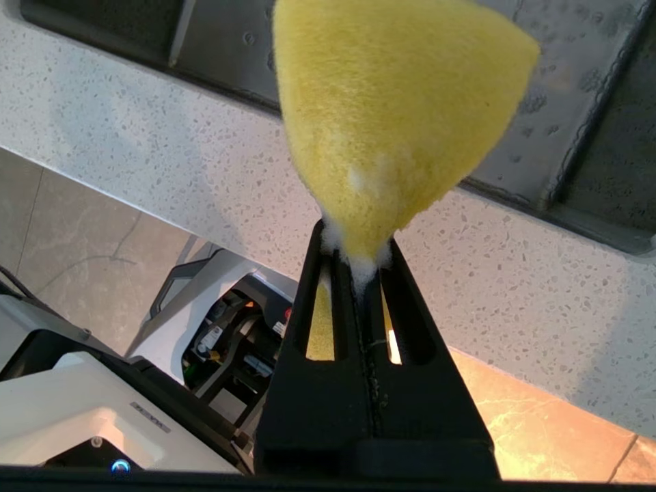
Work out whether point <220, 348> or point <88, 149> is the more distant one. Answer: Point <220, 348>
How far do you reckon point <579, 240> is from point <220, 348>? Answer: 951 mm
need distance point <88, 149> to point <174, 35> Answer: 260 mm
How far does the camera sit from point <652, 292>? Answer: 276 mm
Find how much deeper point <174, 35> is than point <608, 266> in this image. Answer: 247 mm
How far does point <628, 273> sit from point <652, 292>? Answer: 18 mm
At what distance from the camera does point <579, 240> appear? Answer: 281 mm
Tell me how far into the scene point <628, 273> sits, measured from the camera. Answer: 278 mm
